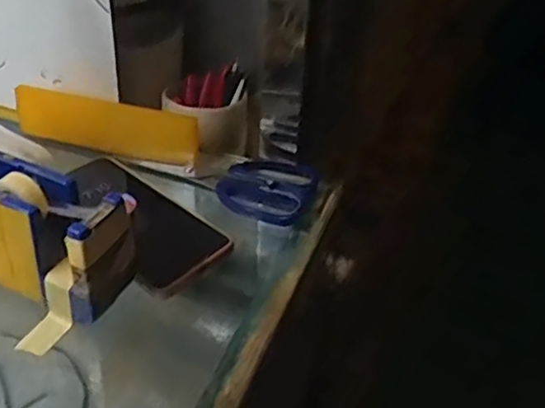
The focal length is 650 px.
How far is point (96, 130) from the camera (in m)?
0.602
